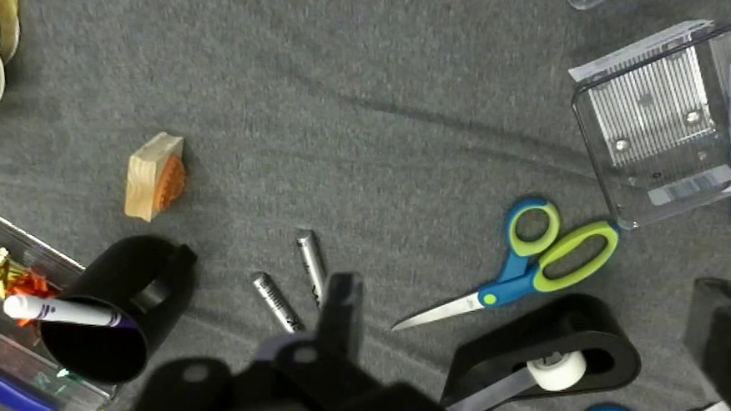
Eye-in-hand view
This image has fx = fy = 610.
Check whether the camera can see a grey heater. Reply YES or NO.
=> NO
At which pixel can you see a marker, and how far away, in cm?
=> (68,313), 43.8 cm
